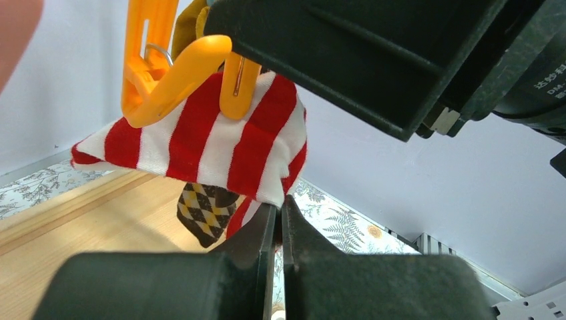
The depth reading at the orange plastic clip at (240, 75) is 120 mm.
